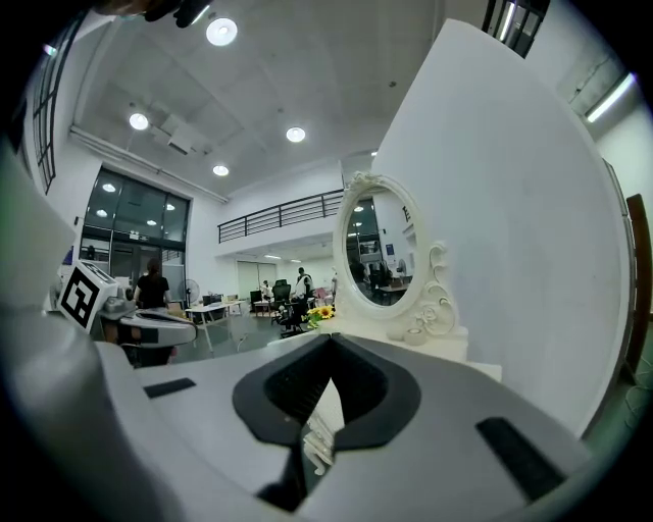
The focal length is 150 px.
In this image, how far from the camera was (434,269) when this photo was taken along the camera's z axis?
18.05 inches

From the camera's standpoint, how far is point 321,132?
3873 millimetres

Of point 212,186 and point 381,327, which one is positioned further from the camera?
point 212,186

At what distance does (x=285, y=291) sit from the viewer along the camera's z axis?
3.761 m

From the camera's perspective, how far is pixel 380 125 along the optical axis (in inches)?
146.99

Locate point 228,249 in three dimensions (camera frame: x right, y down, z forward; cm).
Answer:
(-387.5, -39.9, 529.5)

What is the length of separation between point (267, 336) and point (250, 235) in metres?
3.686

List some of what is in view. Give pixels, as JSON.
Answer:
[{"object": "mirror", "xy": [379, 255]}]

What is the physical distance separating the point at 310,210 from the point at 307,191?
749 millimetres

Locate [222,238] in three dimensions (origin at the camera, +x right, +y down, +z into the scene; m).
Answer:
(-4.268, -0.869, 5.464)

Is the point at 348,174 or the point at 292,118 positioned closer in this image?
the point at 292,118

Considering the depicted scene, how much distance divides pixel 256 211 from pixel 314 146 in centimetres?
302.3

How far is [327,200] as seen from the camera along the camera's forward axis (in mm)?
4655

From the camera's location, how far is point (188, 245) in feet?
14.108

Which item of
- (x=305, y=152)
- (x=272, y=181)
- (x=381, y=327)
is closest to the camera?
(x=381, y=327)

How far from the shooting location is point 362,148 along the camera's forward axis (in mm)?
4392

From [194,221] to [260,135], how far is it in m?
3.879

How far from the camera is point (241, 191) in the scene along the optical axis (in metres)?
5.525
